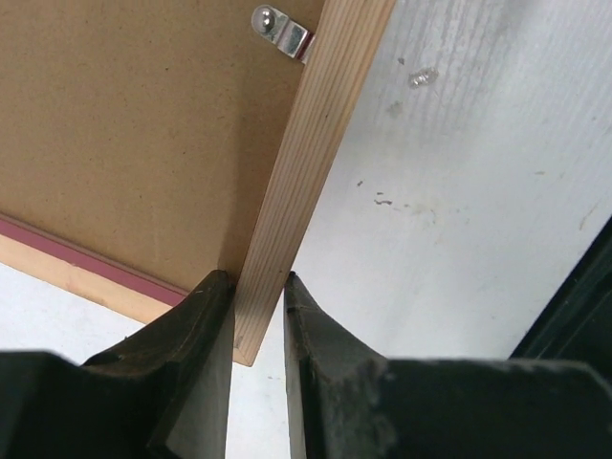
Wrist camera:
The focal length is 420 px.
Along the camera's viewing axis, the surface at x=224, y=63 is 12.8 centimeters out.
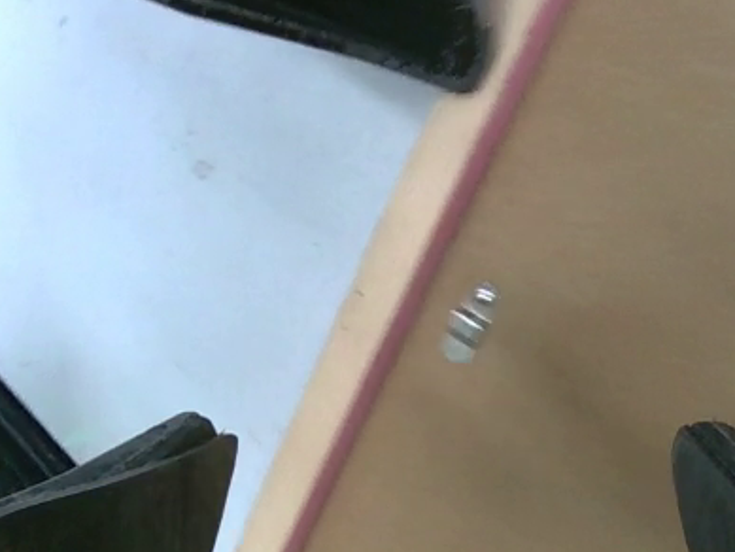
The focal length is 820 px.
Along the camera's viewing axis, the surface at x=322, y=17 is 17.4 centimeters out.
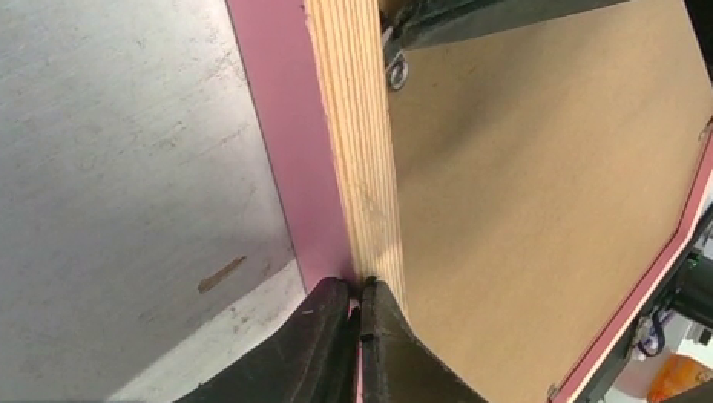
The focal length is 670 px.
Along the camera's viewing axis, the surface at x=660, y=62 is 28.3 centimeters out.
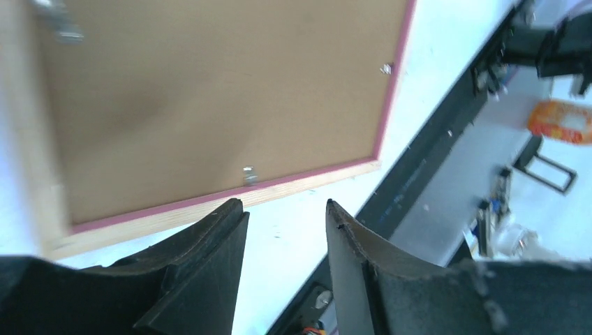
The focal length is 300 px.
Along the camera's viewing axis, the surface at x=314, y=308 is 43.7 centimeters out.
